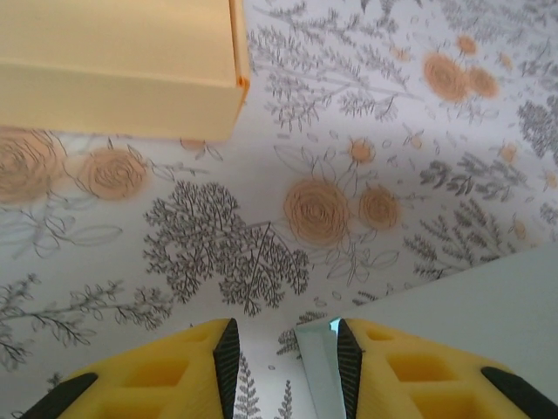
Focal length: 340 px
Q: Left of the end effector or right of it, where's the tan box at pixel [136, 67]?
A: left
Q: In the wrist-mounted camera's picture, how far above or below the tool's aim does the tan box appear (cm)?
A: up by 6.4 centimetres
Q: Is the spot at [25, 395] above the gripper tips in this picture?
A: no
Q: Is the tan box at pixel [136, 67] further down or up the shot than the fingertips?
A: up
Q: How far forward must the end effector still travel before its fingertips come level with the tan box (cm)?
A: approximately 7.6 centimetres
